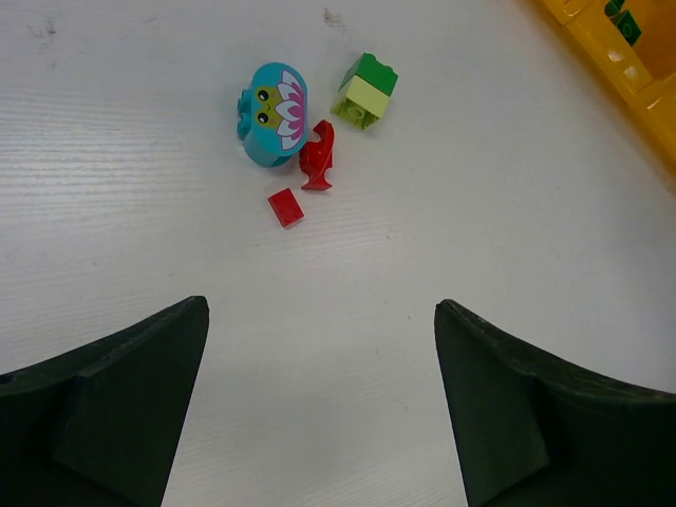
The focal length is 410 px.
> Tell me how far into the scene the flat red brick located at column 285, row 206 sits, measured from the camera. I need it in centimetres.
Maybe 29.4 cm.
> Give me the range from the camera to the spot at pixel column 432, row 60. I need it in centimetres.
The depth is 35.7 cm.
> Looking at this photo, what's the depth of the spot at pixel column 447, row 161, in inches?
14.1 in or so.
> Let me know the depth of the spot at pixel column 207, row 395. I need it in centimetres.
Maybe 27.5 cm.
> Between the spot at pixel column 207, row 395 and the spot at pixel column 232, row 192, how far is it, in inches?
Somewhere around 5.5 in.
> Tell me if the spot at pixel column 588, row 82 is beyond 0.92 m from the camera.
No.
